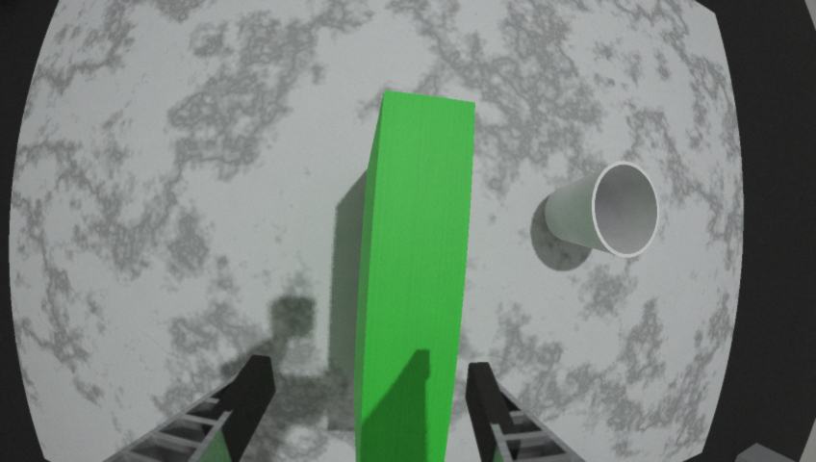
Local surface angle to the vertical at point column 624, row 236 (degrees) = 7
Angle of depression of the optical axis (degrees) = 82
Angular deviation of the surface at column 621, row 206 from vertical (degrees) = 7
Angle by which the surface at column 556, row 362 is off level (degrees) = 0
